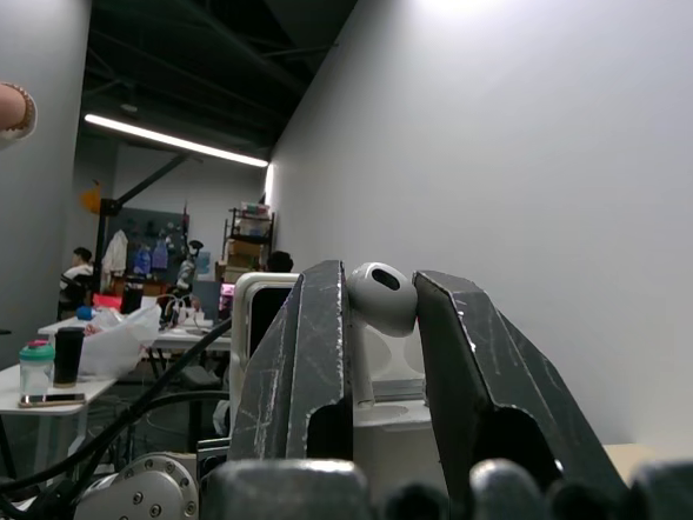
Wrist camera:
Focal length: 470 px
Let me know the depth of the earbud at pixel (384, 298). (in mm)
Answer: 90
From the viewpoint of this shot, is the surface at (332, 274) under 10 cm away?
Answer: yes
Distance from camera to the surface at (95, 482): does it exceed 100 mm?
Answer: yes
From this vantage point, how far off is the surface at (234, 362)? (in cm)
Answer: 19.0
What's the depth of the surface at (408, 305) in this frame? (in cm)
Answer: 9.2
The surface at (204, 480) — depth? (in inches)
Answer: 9.0
